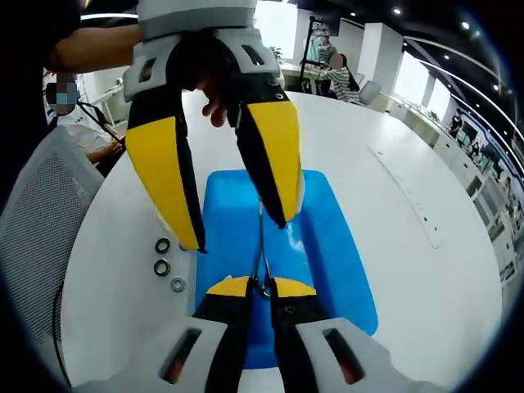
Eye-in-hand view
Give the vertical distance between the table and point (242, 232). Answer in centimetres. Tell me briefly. Its height is 0.0cm.
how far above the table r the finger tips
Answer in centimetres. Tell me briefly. I'd estimate 3.0cm.
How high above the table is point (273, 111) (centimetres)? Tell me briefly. Its height is 14.1cm.
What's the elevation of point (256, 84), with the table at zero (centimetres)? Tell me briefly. Its height is 14.9cm.
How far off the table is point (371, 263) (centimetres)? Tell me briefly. It's 0.0cm up.
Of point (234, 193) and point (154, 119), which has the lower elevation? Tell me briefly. Point (234, 193) is lower.
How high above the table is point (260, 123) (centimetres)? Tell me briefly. Its height is 13.7cm.
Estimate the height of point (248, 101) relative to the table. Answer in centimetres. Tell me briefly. It's 14.4cm up.
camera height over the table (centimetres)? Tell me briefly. The camera is at 16.4cm.
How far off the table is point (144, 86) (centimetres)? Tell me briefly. Its height is 15.5cm.
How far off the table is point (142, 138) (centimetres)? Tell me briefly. It's 13.7cm up.
